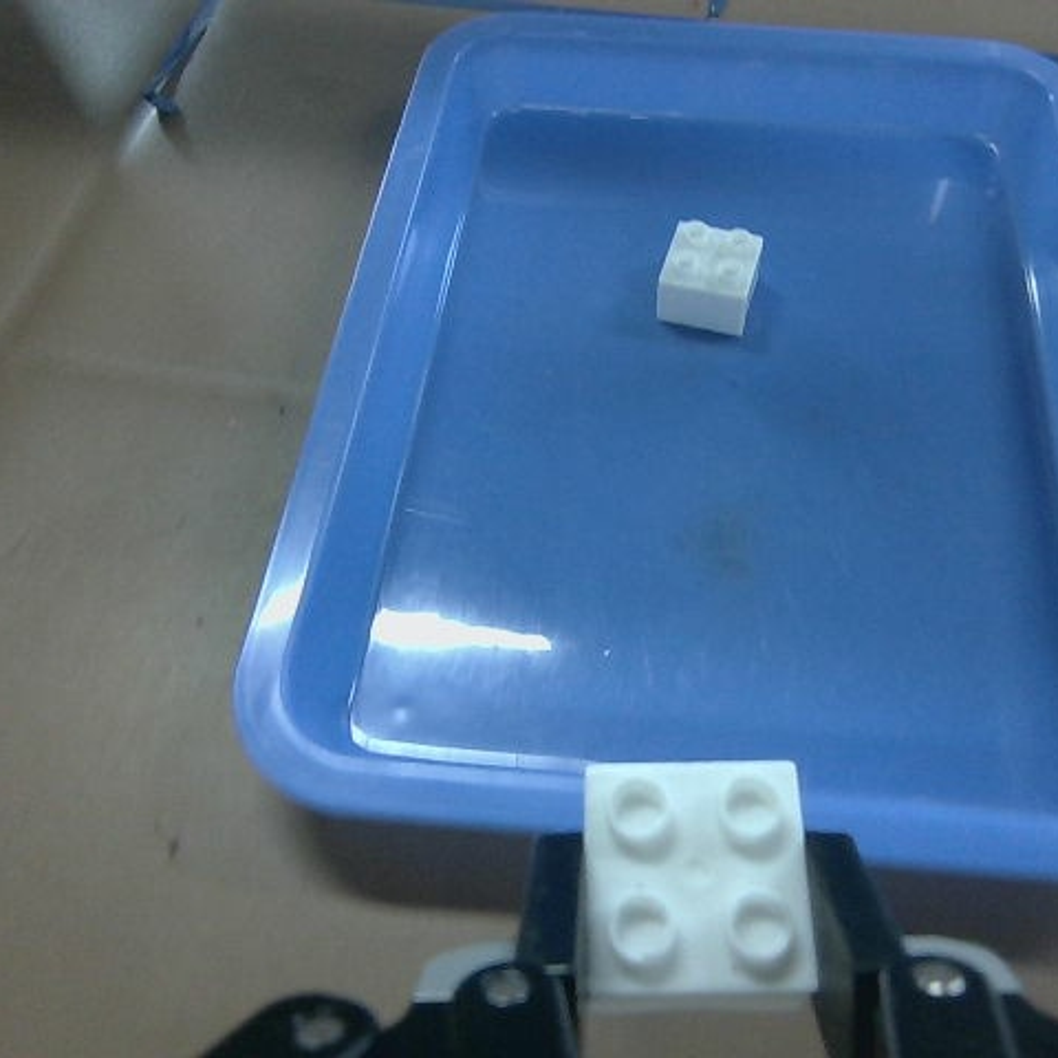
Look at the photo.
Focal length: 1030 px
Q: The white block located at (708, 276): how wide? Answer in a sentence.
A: In reality, the white block located at (708, 276) is 1.3 in wide.
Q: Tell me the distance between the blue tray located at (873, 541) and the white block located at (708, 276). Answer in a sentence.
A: In the real scene, the blue tray located at (873, 541) and the white block located at (708, 276) are separated by 4.4 in, point to point.
